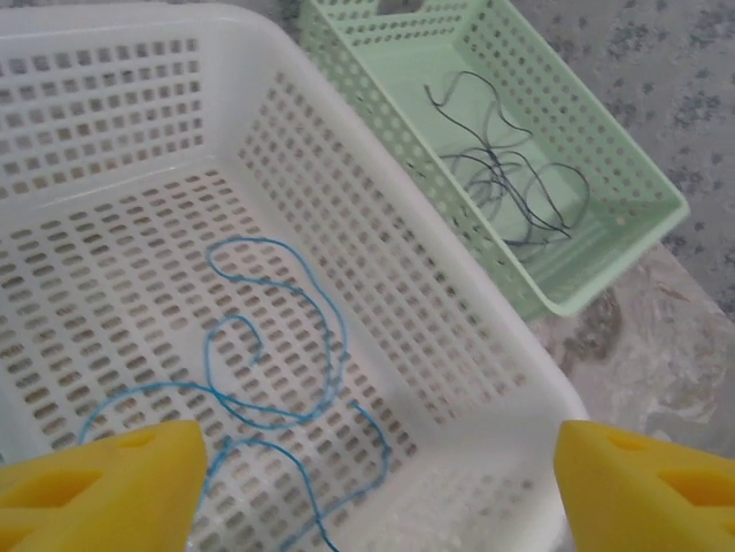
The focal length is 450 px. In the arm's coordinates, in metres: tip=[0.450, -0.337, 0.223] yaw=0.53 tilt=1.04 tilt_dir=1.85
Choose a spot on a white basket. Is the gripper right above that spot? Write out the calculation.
White basket: pixel (504, 344)
Going straight down, the gripper lands at: (245, 508)
Gap right in the image ≈ 0.119 m
Gap up in the image ≈ 0.081 m
Image right, in the arm's axes = (cos(yaw), sin(yaw)) = (cos(0.53), sin(0.53)) = (0.863, 0.506)
Image up, in the arm's axes = (-sin(yaw), cos(yaw)) = (-0.506, 0.863)
Move = gap right * image right + gap up * image up = 0.119 * (0.863, 0.506) + 0.081 * (-0.506, 0.863) = (0.062, 0.130) m
Goal = tip + move = (0.450, -0.337) + (0.062, 0.130) = (0.512, -0.207) m
Distance to move = sqrt(0.062^2 + 0.130^2) = 0.144 m
Lined up (within 0.02 m)? 0.144 >= 0.02, so no
